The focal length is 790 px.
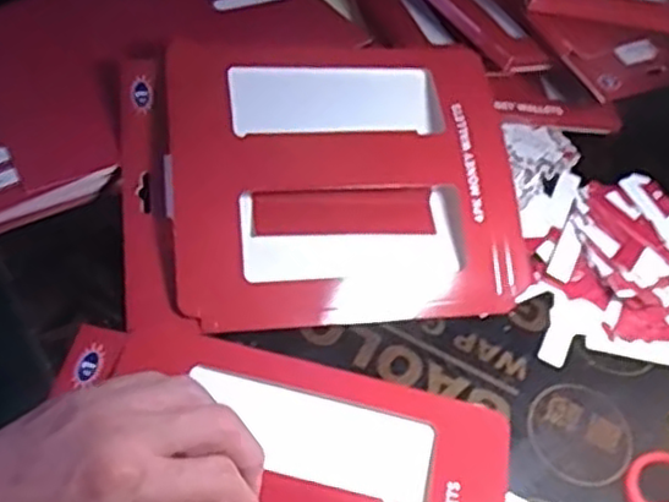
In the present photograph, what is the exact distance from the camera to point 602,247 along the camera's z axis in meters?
0.543

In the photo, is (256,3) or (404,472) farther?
(256,3)

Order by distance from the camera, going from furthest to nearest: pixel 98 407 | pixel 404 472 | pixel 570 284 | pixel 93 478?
pixel 570 284 > pixel 404 472 > pixel 98 407 > pixel 93 478

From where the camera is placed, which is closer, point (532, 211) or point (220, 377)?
point (220, 377)

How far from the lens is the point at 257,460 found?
0.387 metres

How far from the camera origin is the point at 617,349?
0.510 meters

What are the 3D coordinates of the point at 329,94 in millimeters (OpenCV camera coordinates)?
(-3, -106, 539)

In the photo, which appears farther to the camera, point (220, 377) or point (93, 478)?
point (220, 377)

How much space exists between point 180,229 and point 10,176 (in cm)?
10.9

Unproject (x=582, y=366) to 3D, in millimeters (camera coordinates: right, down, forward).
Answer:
(155, 72, 499)

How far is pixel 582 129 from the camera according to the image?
2.066ft

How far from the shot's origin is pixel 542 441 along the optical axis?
0.463m

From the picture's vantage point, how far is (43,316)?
0.463 m

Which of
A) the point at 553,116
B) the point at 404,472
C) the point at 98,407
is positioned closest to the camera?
the point at 98,407

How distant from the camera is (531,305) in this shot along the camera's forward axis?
521 millimetres

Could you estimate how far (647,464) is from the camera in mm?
459

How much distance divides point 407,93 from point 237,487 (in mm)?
311

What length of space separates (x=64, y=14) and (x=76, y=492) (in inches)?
14.80

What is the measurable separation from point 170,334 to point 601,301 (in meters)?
0.279

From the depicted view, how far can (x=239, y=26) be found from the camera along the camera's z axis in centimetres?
61.0

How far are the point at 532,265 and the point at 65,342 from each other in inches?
11.95

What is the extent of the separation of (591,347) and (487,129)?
16.4 centimetres

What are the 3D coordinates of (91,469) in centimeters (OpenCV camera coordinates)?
(-10.0, 8.9, 32.6)
